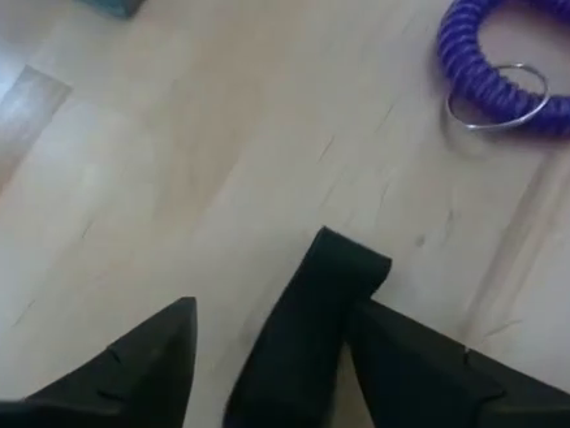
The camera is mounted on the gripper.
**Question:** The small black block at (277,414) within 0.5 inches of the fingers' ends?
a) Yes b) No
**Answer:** b

